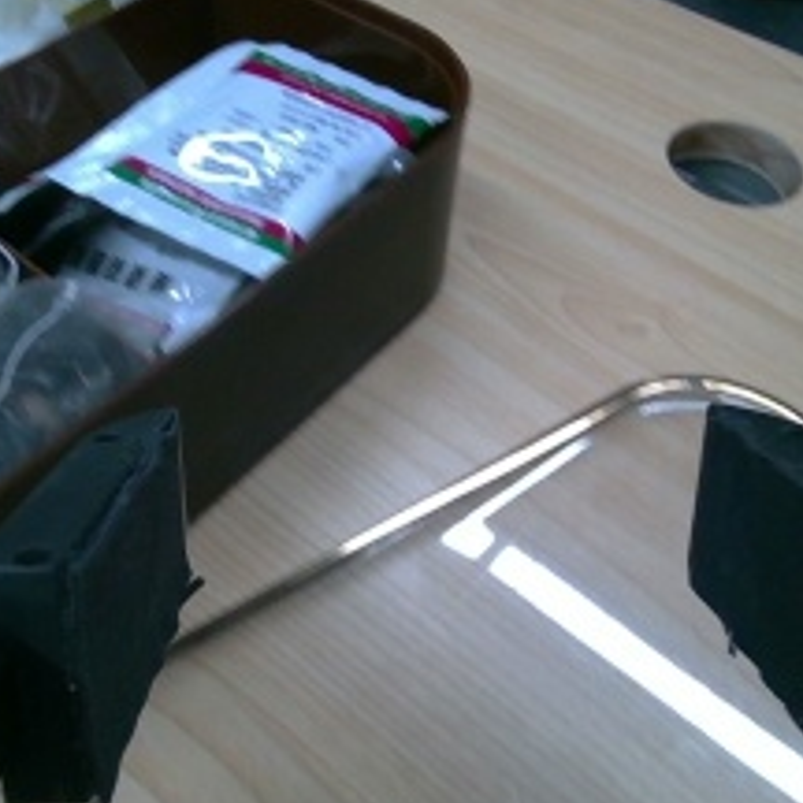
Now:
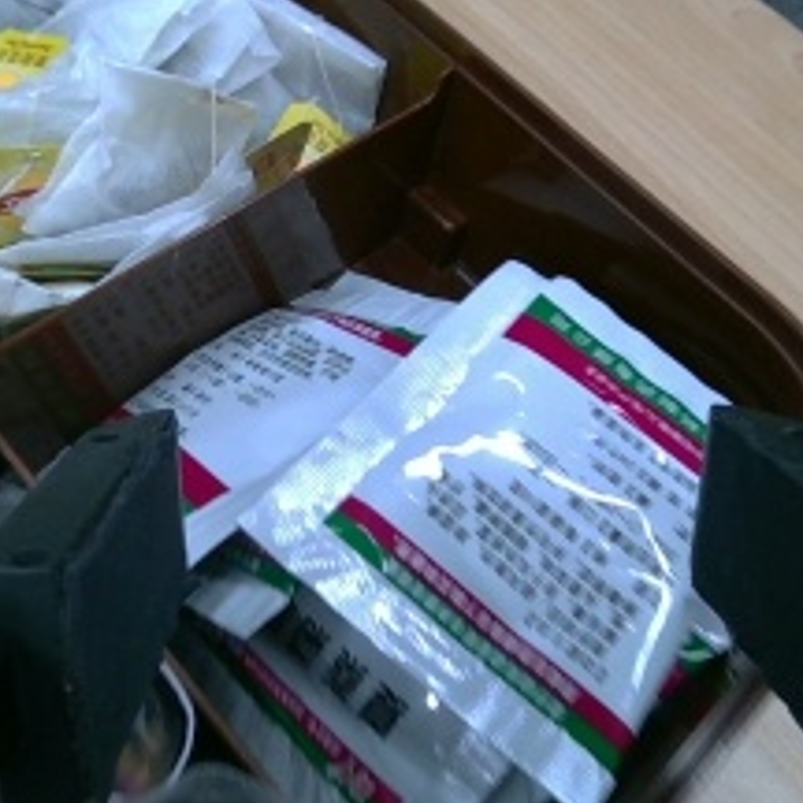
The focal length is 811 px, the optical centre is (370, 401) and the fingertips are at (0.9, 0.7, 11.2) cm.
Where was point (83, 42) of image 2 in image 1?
out of view
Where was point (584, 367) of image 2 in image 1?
[282, 77]
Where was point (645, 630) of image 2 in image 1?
[309, 185]
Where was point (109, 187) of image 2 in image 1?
out of view
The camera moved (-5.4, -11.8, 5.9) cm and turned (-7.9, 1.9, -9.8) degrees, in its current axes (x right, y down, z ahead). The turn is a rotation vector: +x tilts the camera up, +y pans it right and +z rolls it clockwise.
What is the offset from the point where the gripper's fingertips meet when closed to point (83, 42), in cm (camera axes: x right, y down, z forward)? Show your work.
Match in image 1: out of view, so can't triangulate
Estimated depth ~ 17.3 cm
Right of the camera = (x - centre x) * depth / focal length = (83 - 370) * 17.3 / 811 = -6.1 cm
Down from the camera = (y - centre y) * depth / focal length = (42 - 401) * 17.3 / 811 = -7.7 cm
Offset = (right, down, depth) - fingertips = (-6.1, -7.7, 17.3) - (0.9, 0.7, 11.2) = (-7.0, -8.4, 6.1) cm
Would the fingertips close on that exact spot? no
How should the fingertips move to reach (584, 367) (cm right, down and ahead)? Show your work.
Match in image 1: (282, 77)
Lens distortion: small
With the camera's turn undone = (282, 77) rotated by (7.9, -1.9, 9.8) degrees = (318, -76)
Shift in y = -76 - 367 = -443 px
Pixels from centre = -76 - 401 = -477 px
Depth = (focal length * move down - pixels from centre * move ahead) / shift = (811 * (-11.8) - (-477) * 5.9) / (-443) = (-9569.8 - (-2814.3)) / (-443) = -6755.5 / (-443) = 15.2 cm
Right of the camera = (x - centre x) * depth / focal length = (584 - 370) * 15.2 / 811 = 4.0 cm
Down from the camera = (y - centre y) * depth / focal length = (367 - 401) * 15.2 / 811 = -0.6 cm
Offset = (right, down, depth) - fingertips = (4.0, -0.6, 15.2) - (0.9, 0.7, 11.2) = (3.1, -1.3, 4.0) cm
Would the fingertips close on that exact spot? no
